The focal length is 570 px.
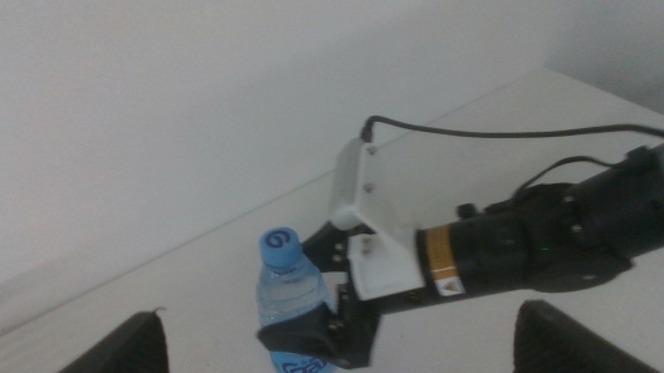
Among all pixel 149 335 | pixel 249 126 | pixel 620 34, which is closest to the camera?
pixel 149 335

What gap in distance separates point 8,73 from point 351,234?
331mm

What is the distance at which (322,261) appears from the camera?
0.443m

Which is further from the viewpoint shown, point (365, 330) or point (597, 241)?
point (365, 330)

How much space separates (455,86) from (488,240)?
476mm

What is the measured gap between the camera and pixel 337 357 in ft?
1.379

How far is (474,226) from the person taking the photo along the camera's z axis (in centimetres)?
39.2

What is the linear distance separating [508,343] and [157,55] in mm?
432

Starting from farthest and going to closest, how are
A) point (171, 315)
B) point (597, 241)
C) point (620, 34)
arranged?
point (620, 34), point (171, 315), point (597, 241)

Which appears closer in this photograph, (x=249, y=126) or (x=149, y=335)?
(x=149, y=335)

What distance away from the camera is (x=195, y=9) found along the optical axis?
556 millimetres

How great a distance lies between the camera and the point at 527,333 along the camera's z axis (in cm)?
11.1

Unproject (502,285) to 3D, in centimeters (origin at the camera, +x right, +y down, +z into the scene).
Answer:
(11.4, 6.7, 38.4)

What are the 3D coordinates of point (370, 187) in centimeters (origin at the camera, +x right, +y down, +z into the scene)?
(2.7, 0.1, 39.8)

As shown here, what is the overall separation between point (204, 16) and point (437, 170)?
0.346 m

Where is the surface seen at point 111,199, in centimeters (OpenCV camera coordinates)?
(-23.8, 1.4, 61.2)

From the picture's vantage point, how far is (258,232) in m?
0.695

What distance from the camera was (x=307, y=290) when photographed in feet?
1.390

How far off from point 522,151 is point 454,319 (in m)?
0.286

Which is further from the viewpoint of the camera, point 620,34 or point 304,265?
point 620,34

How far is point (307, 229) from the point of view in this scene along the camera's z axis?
687 millimetres

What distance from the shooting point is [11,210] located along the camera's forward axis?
0.557 metres

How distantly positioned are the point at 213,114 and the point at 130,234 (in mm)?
168
